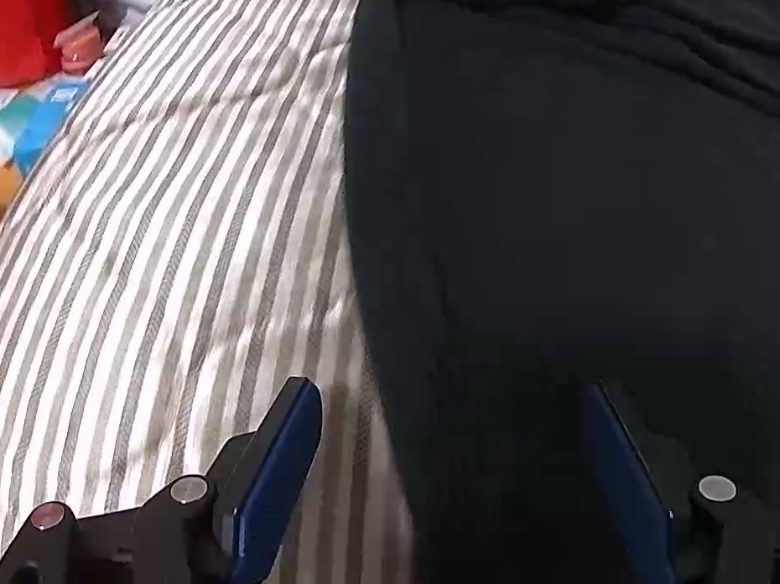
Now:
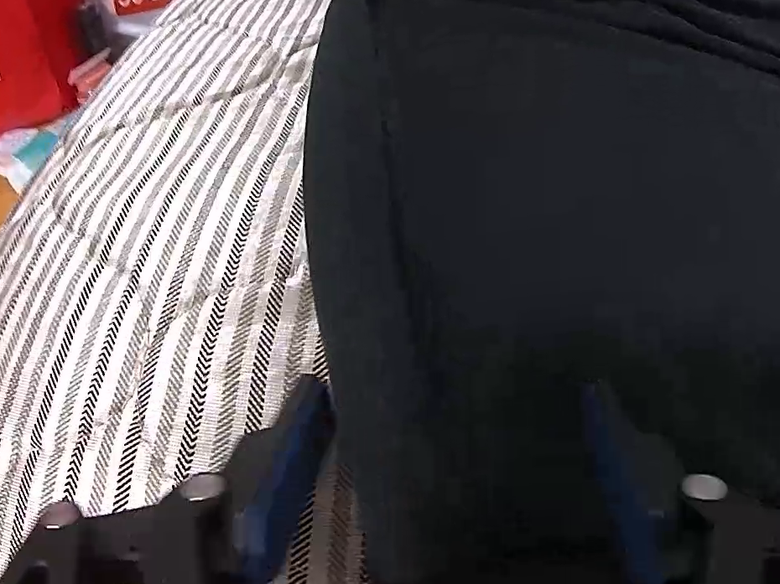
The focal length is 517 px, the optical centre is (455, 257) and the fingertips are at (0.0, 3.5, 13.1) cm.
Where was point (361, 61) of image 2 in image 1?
[391, 72]
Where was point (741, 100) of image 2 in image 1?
[742, 136]
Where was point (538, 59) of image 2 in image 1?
[562, 90]
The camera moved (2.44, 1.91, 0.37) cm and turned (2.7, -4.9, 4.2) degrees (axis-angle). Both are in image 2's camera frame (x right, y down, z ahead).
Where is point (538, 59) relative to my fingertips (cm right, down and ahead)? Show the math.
In image 1: (562, 90)
Lens distortion: small
With the camera's turn undone = (562, 90) rotated by (-2.7, 4.9, -4.2) degrees = (595, 104)
Disparity in x = 595 − 538 = 57 px
Pixels from centre = 595 − 455 = 140 px
Depth = (focal length × move right − pixels from centre × move ahead) / disparity = (517 × 2.44 − 140 × 0.37) / 57 = (1261.48 − 51.8) / 57 = 1209.68 / 57 = 21.2 cm
Right of the camera ≈ 3.6 cm
Down from the camera ≈ -8.6 cm
From the fingertips = (right, down, depth) − fingertips = (3.6, -8.6, 21.2) − (0.0, 3.5, 13.1) = (3.6, -12.1, 8.1) cm
Between the fingers? no
